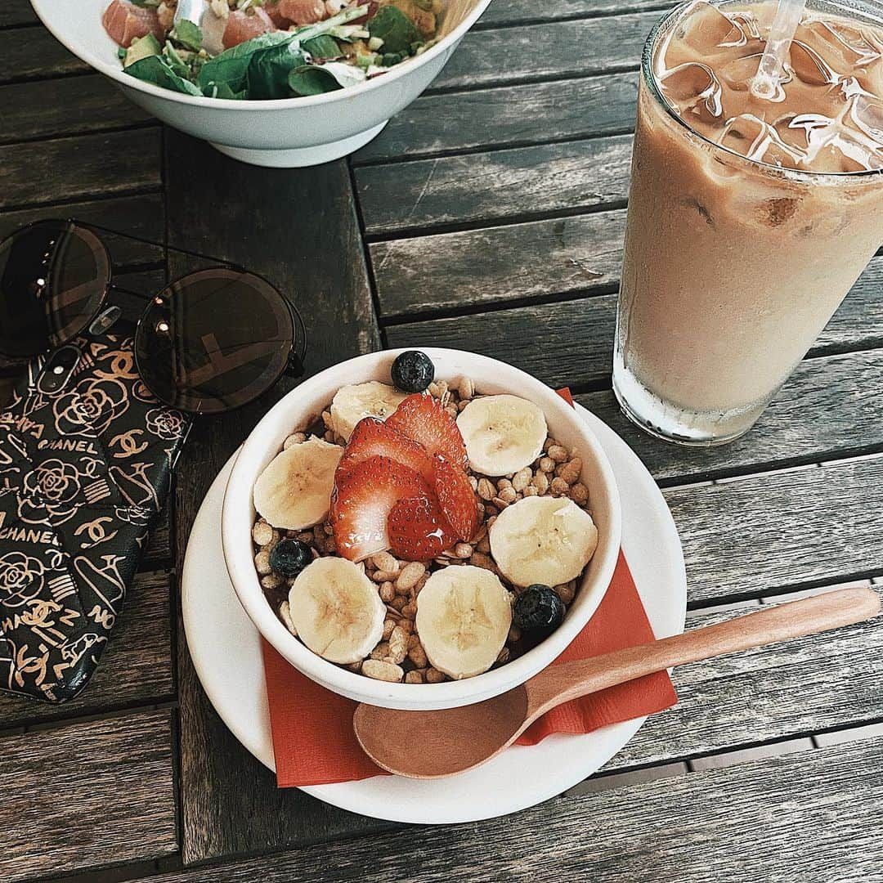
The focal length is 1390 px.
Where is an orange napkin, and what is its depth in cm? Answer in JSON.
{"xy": [329, 712], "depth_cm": 44.3}
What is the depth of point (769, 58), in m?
0.434
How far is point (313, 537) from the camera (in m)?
0.466
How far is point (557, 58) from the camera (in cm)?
65.8
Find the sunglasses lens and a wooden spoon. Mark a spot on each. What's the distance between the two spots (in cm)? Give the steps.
Sunglasses lens: pixel (214, 340), depth ≈ 53.7 cm
Wooden spoon: pixel (575, 681), depth ≈ 43.8 cm
Offset across the image ≈ 17.4 cm
Depth offset = 53.7 − 43.8 = 9.9 cm
Straight-line distance = √(offset across the image² + depth offset²) = √(17.4² + 9.9²) = 20.0 cm
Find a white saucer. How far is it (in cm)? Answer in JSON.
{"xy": [463, 791], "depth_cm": 43.1}
